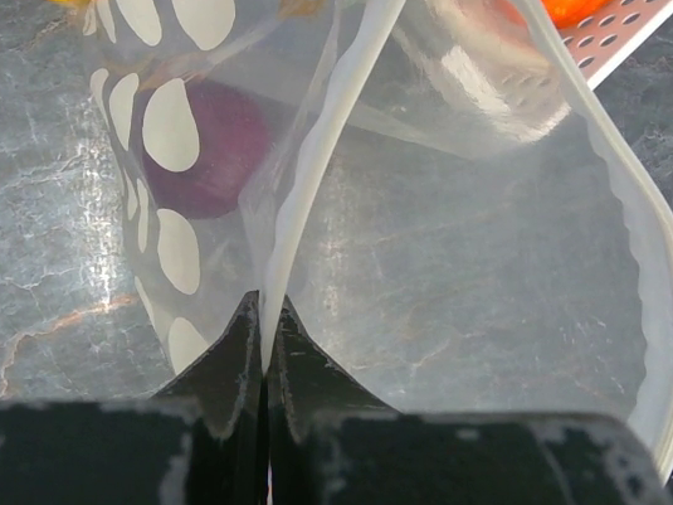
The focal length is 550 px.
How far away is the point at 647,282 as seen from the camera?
42.4 cm

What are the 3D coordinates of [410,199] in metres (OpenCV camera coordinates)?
(0.046, -0.034, 0.357)

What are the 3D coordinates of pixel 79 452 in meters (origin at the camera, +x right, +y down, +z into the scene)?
(-0.015, 0.012, 0.031)

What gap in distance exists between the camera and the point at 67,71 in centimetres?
28.0

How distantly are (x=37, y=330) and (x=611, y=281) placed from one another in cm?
39.6

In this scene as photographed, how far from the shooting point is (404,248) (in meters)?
0.366

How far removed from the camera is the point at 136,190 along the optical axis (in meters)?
0.305

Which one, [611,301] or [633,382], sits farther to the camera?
[633,382]

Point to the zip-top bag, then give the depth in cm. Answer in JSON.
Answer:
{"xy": [500, 258], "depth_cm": 38.7}

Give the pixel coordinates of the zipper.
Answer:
(333,120)

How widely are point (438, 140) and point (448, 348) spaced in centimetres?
14.8

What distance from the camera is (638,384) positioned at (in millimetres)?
452

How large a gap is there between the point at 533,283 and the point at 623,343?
0.097 m

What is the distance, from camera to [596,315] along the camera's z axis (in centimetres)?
42.3

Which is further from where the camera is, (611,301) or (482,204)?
(611,301)

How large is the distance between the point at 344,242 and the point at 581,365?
216 millimetres

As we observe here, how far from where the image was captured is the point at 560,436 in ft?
0.113

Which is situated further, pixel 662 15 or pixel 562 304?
pixel 562 304

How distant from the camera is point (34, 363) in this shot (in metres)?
0.324
